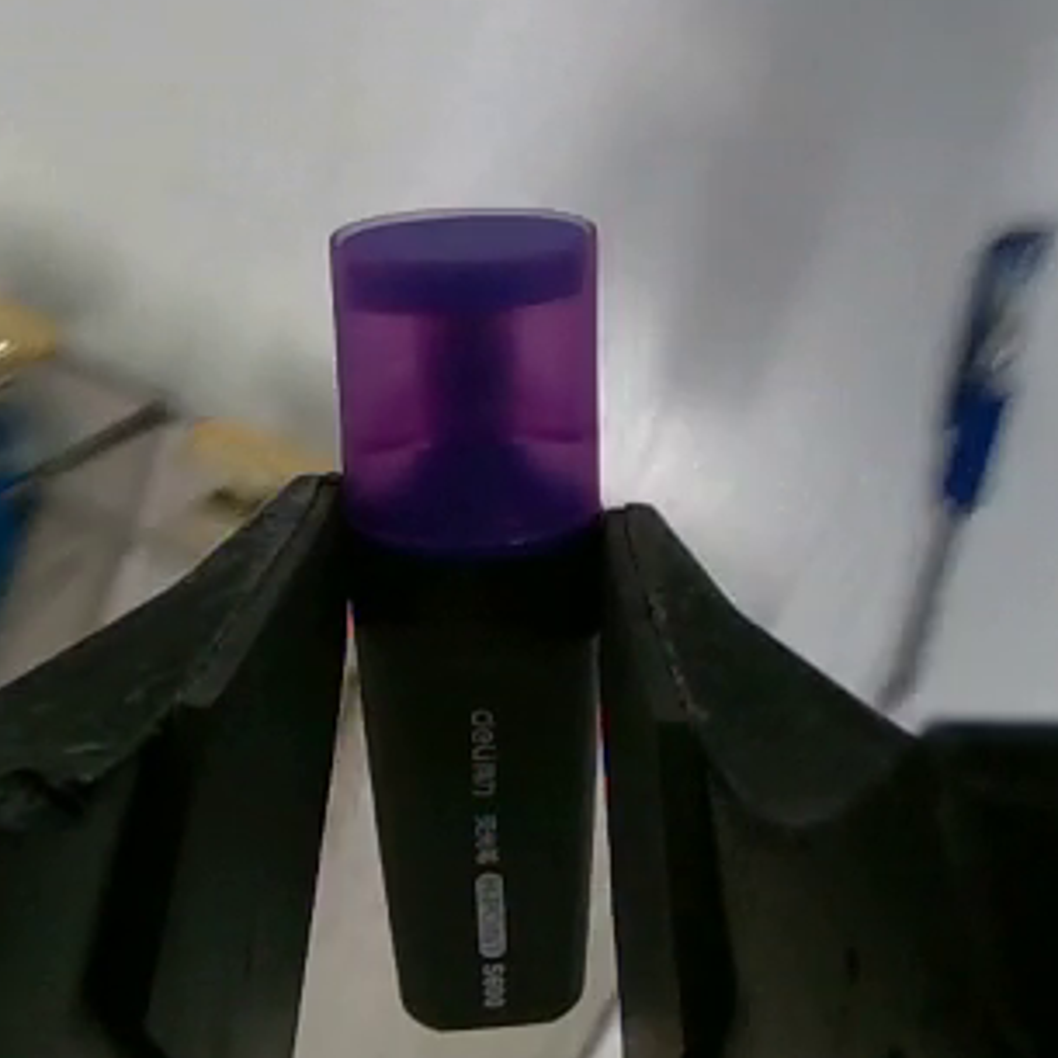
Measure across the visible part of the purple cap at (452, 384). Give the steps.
Real span ≈ 2.6 cm
Endpoints: (336, 387), (593, 382)
Apparent span = √((593 − 336)² + (387 − 382)²) = 257 px
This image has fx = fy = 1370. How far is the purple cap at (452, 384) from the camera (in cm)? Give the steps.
Distance = focal length × real span ÷ apparent span = 1370 × 2.6 ÷ 257 = 13.9 cm
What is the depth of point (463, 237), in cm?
13.4
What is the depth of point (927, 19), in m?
0.29
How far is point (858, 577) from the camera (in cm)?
31.6
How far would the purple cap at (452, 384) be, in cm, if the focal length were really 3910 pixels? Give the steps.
Distance = focal length × real span ÷ apparent span = 3910 × 2.6 ÷ 257 = 39.6 cm
